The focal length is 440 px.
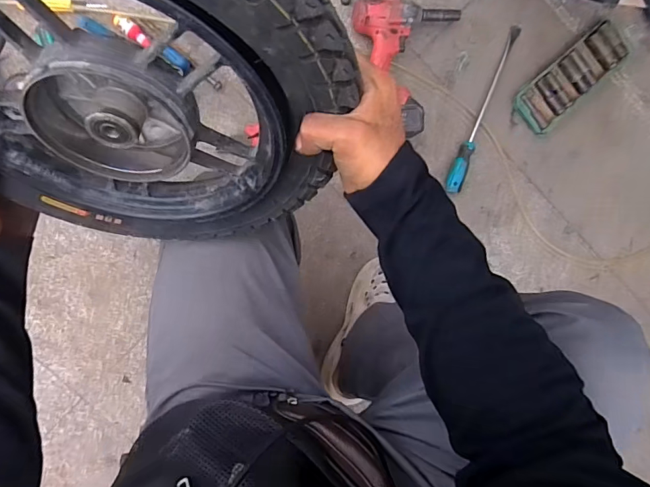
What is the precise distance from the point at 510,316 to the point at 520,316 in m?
0.013

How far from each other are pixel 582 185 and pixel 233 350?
0.809 metres

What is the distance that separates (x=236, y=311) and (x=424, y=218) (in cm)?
24.8

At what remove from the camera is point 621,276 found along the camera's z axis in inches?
38.04

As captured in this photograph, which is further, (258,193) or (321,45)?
(258,193)

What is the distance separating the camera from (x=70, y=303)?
787 mm

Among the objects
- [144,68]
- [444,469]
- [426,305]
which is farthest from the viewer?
[444,469]

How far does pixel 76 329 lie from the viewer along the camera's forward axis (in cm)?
79.2

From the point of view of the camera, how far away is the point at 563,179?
92.1 centimetres

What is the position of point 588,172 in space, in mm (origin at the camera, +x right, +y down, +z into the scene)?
(548, -148, 929)

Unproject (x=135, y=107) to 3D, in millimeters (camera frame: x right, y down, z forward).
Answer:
(-147, -106, 333)

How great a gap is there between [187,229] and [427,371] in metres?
0.275

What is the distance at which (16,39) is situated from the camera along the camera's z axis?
0.284 metres

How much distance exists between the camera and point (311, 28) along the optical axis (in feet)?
0.846

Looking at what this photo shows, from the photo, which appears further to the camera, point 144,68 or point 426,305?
point 426,305

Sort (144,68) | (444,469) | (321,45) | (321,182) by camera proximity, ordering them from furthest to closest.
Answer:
(444,469) > (321,182) > (144,68) > (321,45)

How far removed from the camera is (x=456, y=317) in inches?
13.26

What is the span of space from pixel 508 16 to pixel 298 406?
33.20 inches

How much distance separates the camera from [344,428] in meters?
0.447

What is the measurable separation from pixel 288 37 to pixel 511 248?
0.784 metres

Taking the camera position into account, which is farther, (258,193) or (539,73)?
(539,73)

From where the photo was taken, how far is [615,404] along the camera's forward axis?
0.399m

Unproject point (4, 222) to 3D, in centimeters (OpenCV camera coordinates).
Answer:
(-31.4, -2.0, 42.0)
